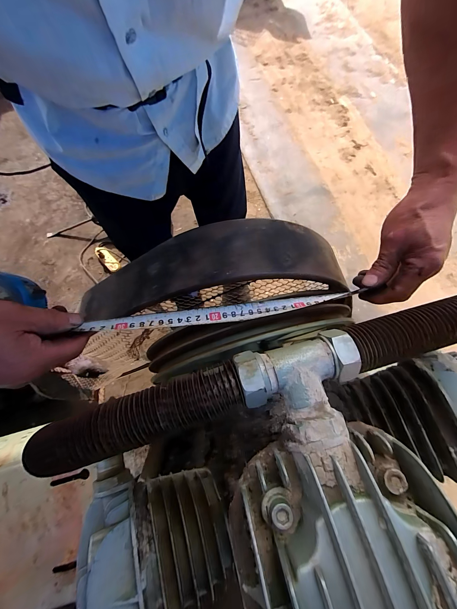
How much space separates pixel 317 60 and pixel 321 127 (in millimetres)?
604

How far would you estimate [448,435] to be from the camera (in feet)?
0.90

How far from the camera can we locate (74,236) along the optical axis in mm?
1303

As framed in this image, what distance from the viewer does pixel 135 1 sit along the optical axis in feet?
0.63

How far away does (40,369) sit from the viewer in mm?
210

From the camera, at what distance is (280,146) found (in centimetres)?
144.6

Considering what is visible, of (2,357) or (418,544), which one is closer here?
(418,544)

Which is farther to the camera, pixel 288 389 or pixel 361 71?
pixel 361 71

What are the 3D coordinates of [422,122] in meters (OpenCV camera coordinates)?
(0.203, -0.191, 0.258)

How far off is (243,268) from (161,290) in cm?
9.9

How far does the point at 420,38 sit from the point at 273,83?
1779mm

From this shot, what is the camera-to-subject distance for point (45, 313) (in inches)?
8.91

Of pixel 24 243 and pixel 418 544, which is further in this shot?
pixel 24 243

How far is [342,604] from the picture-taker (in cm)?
13.0

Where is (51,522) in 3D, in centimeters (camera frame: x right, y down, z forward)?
(-34.4, 42.3, 47.9)

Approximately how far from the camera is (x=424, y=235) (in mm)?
243

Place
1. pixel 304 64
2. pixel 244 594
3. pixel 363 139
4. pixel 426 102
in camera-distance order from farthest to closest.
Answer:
1. pixel 304 64
2. pixel 363 139
3. pixel 426 102
4. pixel 244 594

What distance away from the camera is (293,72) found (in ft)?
5.41

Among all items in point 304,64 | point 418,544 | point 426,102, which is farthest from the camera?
point 304,64

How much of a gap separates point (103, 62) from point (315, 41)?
2.36 meters

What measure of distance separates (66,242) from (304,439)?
1.45 metres

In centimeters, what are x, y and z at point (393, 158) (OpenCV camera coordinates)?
(101.5, -89.6, 151.4)

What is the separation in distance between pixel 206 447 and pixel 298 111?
190.0 centimetres
